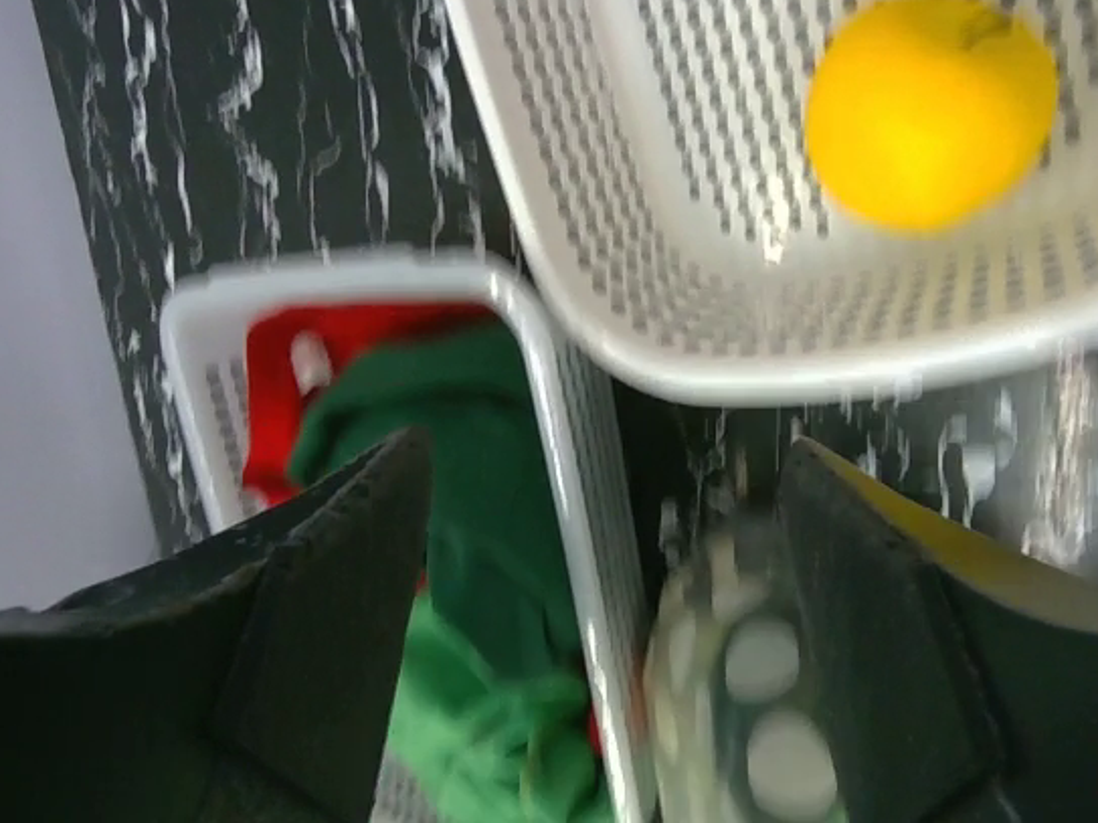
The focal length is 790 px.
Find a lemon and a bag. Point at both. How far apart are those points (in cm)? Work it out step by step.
Lemon: at (933, 108), depth ≈ 23.8 cm
Bag: at (751, 704), depth ≈ 27.8 cm
Difference across the image ≈ 20.4 cm
Depth difference = 27.8 - 23.8 = 4.0 cm
Straight-line distance = √(difference across the image² + depth difference²) = √(20.4² + 4.0²) = 20.8 cm
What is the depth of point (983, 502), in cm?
34.0
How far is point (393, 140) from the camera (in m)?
0.451
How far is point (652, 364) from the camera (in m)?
0.301
